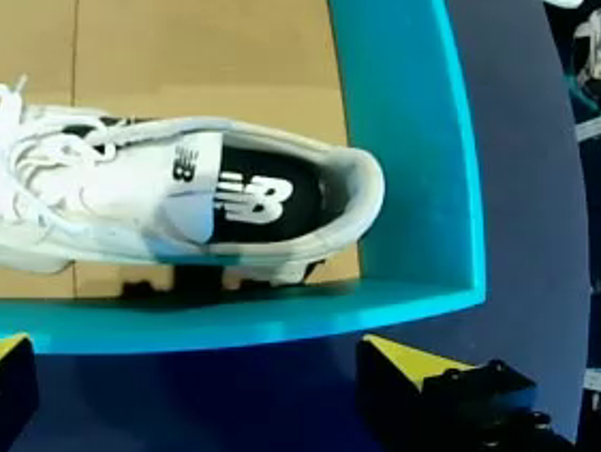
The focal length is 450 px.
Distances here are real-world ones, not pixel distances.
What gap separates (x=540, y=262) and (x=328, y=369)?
0.827 feet

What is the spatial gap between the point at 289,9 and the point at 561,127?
341mm

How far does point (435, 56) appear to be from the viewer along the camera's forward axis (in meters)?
0.237

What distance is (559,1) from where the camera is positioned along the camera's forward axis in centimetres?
100.5

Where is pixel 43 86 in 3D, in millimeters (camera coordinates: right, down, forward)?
(-184, -100, 277)

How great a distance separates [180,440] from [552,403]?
0.400m

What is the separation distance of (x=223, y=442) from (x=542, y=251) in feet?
1.157

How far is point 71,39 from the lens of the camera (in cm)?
28.5

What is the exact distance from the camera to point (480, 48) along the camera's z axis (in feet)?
1.377

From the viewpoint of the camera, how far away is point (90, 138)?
204mm

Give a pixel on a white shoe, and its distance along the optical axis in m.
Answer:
(135, 191), 0.202 m

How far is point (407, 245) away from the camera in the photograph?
0.936 ft

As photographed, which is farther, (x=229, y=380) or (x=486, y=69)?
(x=486, y=69)

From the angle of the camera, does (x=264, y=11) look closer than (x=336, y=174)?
No

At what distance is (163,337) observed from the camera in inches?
6.69

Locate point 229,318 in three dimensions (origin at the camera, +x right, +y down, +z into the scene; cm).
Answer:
(-3.1, 4.2, 20.0)

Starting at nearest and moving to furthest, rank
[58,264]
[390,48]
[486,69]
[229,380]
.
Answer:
1. [58,264]
2. [390,48]
3. [229,380]
4. [486,69]

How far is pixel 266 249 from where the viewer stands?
23.4 cm
